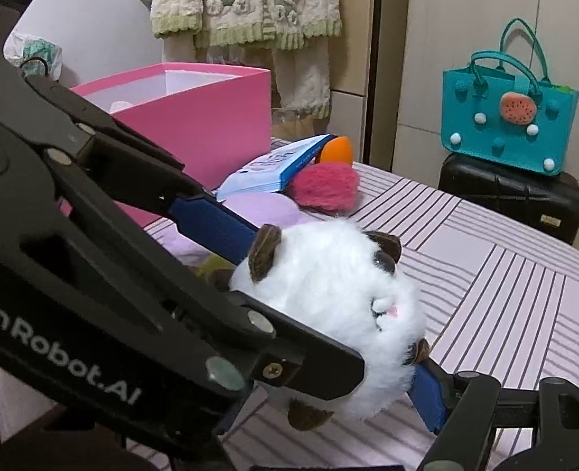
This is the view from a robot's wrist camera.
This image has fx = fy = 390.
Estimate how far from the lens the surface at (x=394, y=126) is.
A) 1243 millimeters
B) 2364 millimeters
A
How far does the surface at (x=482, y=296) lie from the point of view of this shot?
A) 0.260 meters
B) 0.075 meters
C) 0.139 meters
A
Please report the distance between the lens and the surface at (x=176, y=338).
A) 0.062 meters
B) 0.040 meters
A
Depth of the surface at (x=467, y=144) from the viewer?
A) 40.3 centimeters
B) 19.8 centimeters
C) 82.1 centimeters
C
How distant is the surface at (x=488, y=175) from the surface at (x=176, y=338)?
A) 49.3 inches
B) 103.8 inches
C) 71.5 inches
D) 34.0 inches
D
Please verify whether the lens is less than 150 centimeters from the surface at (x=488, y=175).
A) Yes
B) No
A
